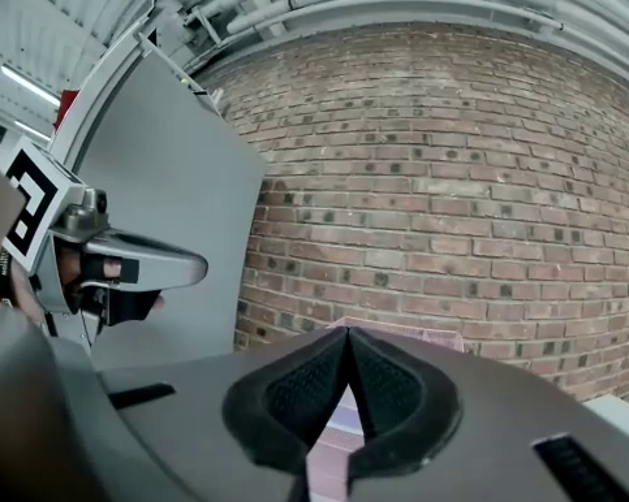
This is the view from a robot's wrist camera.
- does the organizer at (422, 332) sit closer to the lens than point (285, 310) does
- Yes
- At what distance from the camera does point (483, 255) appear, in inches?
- 16.7 in
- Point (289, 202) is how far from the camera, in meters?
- 0.685 m
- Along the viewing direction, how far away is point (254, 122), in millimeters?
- 831 mm
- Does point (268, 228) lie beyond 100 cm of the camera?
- No
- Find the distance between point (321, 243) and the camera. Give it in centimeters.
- 61.9 cm
